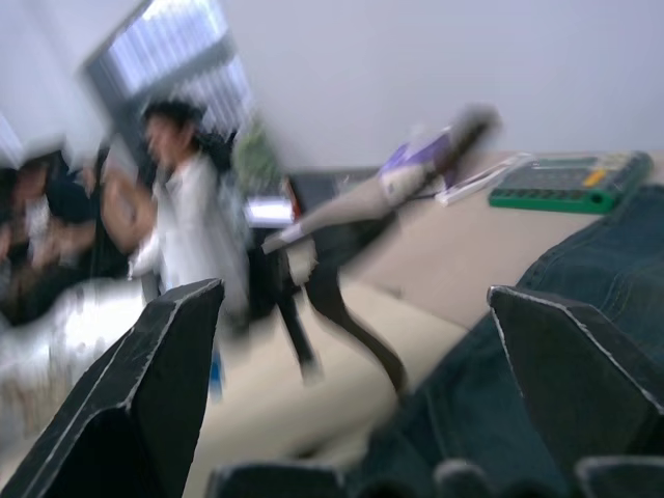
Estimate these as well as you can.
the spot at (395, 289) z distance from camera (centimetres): 42
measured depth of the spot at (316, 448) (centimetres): 29
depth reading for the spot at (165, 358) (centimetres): 7
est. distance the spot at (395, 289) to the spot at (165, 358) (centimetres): 37
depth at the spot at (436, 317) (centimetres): 36
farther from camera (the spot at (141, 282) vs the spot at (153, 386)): spot at (141, 282)
